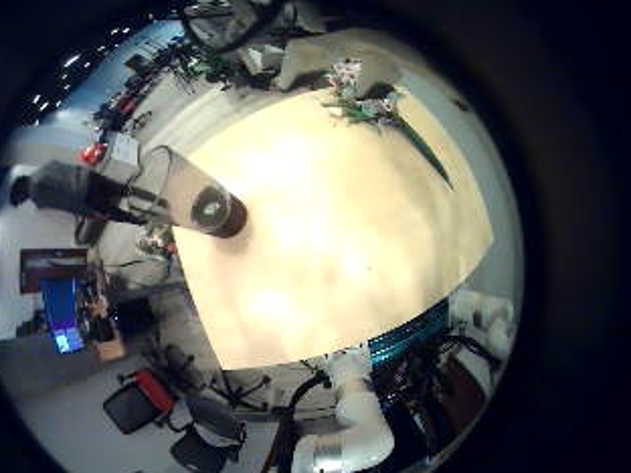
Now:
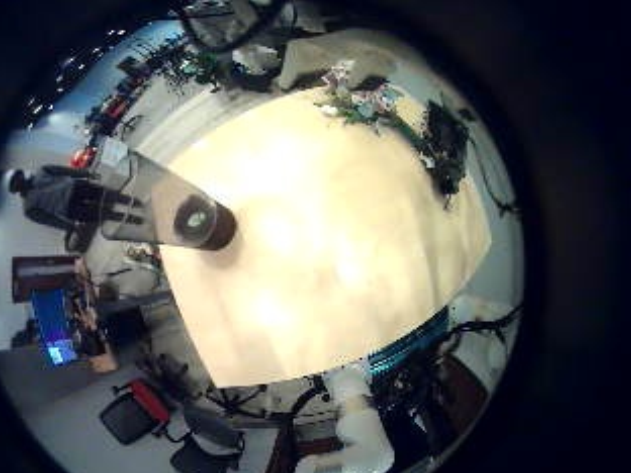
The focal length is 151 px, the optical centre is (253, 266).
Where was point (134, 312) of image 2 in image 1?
[143, 302]
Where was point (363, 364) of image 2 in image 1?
[363, 352]
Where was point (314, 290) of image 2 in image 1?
[318, 276]
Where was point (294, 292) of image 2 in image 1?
[299, 277]
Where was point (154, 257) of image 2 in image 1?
[165, 249]
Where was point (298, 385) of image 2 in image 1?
[300, 377]
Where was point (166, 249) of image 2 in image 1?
[182, 236]
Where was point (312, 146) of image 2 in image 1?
[318, 144]
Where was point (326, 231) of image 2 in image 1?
[330, 222]
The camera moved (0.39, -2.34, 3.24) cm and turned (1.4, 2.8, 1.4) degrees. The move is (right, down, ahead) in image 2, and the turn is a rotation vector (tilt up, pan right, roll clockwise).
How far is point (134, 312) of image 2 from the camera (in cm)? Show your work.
In image 1: (143, 302)
Lens distortion: too large to triangulate
Depth ≈ 155.8 cm
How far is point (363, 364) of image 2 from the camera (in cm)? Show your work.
In image 1: (363, 352)
Lens distortion: too large to triangulate
Depth ≈ 30.3 cm
